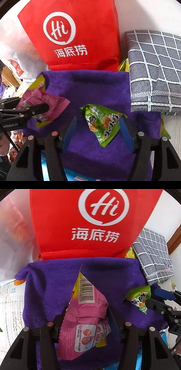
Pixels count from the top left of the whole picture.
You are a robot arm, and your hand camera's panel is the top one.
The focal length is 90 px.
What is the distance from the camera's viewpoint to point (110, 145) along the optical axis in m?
0.130

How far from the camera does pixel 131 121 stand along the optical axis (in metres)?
0.138

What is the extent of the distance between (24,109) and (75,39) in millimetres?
163

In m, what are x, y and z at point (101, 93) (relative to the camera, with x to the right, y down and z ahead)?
(0.026, 0.006, 0.198)

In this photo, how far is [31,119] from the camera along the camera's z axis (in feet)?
0.655

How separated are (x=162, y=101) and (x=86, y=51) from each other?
6.99 inches

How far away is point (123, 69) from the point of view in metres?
0.194

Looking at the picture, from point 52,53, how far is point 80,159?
0.259 meters

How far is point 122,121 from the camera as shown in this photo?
95 millimetres

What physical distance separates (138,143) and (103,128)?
0.259ft

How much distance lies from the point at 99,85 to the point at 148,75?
0.388 feet

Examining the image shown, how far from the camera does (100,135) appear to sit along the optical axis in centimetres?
13.1

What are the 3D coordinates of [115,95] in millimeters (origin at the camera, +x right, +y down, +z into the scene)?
(55, 11, 183)

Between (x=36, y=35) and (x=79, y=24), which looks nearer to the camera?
(x=79, y=24)

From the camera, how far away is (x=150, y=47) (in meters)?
0.156

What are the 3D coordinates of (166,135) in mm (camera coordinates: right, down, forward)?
(149, 89, 102)

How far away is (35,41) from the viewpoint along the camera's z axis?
0.172 meters

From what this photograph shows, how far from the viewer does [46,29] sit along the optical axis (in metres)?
0.139

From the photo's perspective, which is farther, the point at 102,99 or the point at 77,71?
the point at 77,71

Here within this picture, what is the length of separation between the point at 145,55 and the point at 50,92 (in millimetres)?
277

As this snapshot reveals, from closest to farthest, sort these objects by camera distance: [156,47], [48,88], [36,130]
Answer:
[156,47], [36,130], [48,88]

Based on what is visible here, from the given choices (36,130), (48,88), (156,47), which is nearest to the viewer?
(156,47)

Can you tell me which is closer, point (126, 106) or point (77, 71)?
point (126, 106)
